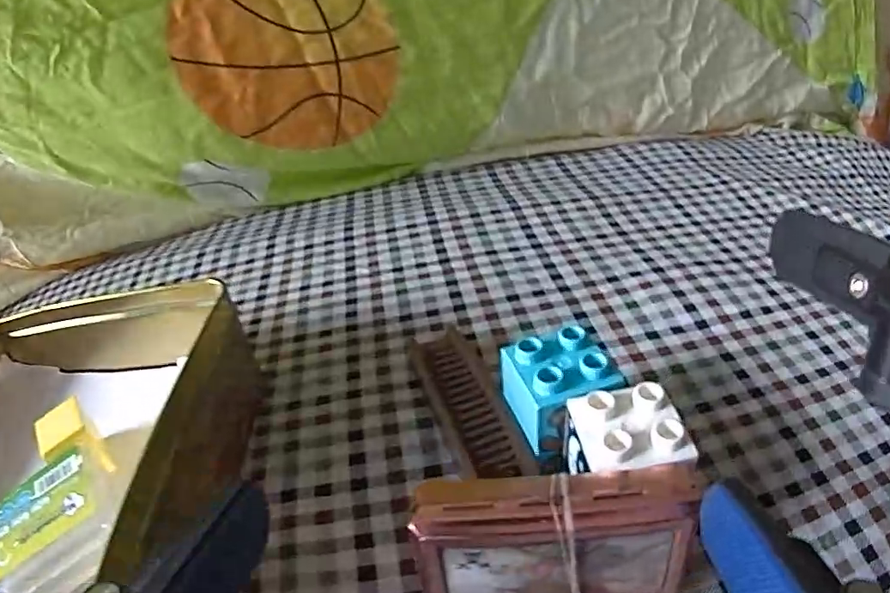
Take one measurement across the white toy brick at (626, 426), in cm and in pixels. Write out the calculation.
Actual span ≈ 3.4 cm
Edge pixels: (566, 432), (682, 422)
Span in the image = √((682 − 566)² + (432 − 422)²) = 116 px
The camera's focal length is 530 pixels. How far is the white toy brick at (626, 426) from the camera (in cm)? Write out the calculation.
Distance from the camera = focal length × actual span / span in the image = 530 × 3.4 / 116 = 15.5 cm
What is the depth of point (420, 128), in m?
0.357
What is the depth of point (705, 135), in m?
0.440
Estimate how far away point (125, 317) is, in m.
0.216
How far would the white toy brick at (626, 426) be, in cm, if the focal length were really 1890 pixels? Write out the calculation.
Distance from the camera = focal length × actual span / span in the image = 1890 × 3.4 / 116 = 55.4 cm
